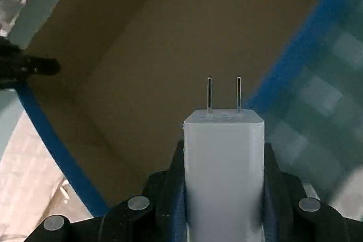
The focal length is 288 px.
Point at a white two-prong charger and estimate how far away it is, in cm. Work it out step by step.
Position in the image: (223, 187)
Endpoints: (184, 167), (263, 167)
Size in the image = 263 − 184 = 79 px
Physical size ≈ 2.6 cm
Depth = focal length × physical size ÷ size in the image = 288 × 2.6 ÷ 79 = 9.5 cm
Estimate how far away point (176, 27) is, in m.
0.363
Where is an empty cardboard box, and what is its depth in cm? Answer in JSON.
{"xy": [191, 13], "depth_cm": 36.2}
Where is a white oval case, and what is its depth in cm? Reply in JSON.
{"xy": [356, 187], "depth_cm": 25.4}
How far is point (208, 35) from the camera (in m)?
0.348
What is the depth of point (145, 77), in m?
0.361
